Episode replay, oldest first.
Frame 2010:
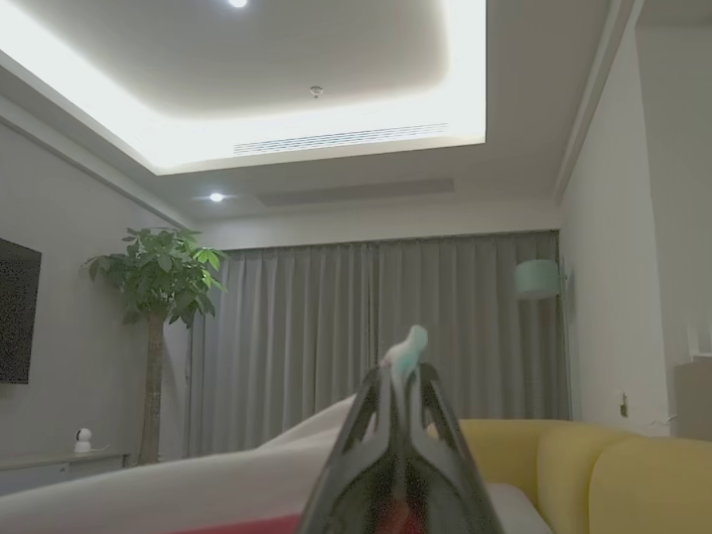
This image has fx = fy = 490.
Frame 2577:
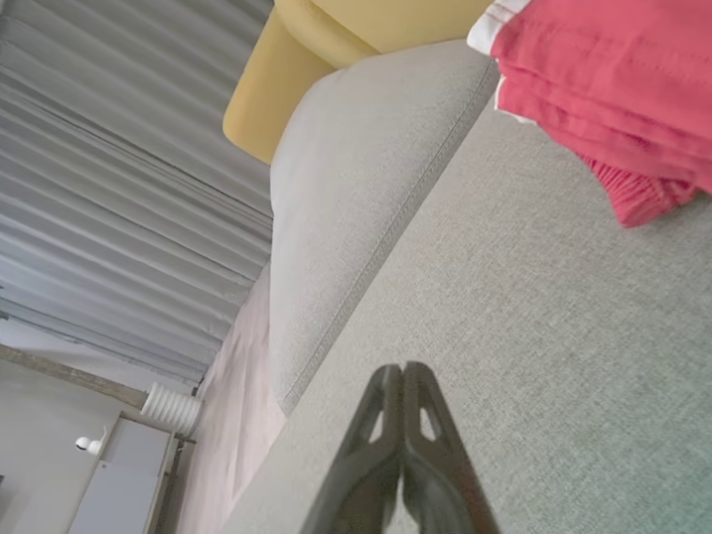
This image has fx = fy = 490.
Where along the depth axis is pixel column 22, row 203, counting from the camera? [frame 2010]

From where the picture was taken, pixel column 22, row 203 is about 2.82m away.

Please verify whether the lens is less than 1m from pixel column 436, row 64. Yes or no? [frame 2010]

No.

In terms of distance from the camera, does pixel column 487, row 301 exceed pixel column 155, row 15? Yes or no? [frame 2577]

No.

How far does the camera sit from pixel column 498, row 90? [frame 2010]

Looking through the camera, pixel column 498, row 90 is about 2.70m away.

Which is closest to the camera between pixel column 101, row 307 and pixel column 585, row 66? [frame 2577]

Looking at pixel column 101, row 307 and pixel column 585, row 66, the camera sits closer to pixel column 585, row 66.

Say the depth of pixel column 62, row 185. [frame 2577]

Relative to the camera, pixel column 62, row 185 sits at a depth of 3.56m.

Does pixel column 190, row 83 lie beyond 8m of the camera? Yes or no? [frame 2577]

No.

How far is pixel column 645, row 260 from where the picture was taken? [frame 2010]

The distance between the lens and pixel column 645, row 260 is 1.74m.

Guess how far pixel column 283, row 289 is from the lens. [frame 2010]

Measured from the camera, pixel column 283, row 289 is 4.06m away.

